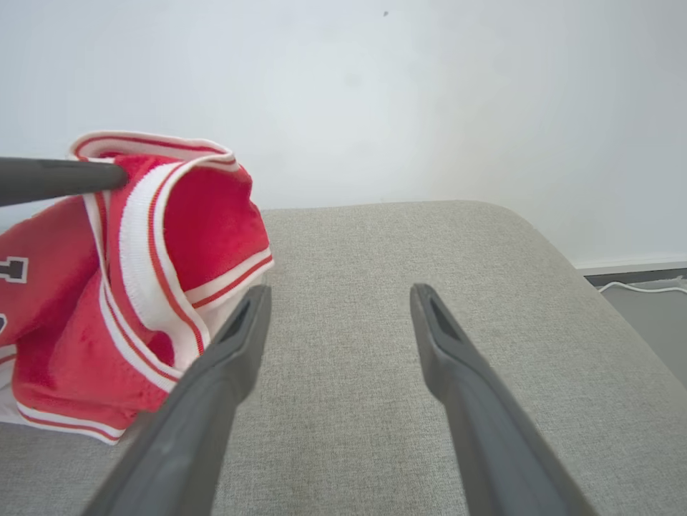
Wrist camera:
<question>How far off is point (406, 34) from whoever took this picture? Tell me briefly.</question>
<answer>I'd estimate 18.8 inches.</answer>
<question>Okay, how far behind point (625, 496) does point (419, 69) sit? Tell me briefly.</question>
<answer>Around 12.4 inches deeper.</answer>
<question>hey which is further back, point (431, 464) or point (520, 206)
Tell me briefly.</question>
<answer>Farther: point (520, 206)</answer>
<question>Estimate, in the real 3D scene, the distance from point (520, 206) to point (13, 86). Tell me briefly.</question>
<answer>About 32.5 inches.</answer>
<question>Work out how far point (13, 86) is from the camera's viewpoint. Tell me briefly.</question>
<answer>Roughly 18.6 inches.</answer>
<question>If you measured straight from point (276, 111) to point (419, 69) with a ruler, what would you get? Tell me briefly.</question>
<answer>It comes to 8.6 inches.</answer>
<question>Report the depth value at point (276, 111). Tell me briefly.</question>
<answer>That's 20.6 inches.</answer>
